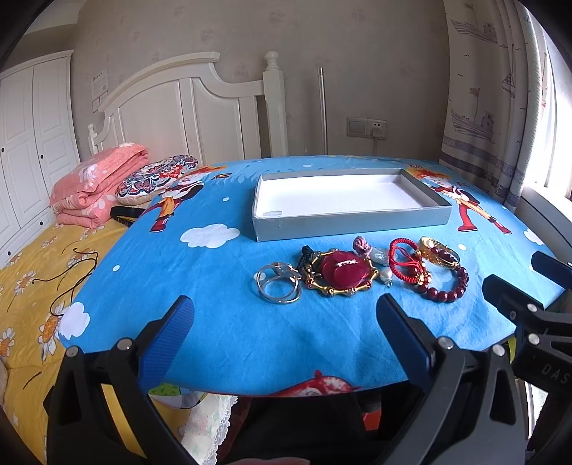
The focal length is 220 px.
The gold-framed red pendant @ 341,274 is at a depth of 19.2 cm.
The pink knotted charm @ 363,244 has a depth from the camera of 21.5 cm.
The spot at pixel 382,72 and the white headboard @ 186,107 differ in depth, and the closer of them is the spot at pixel 382,72.
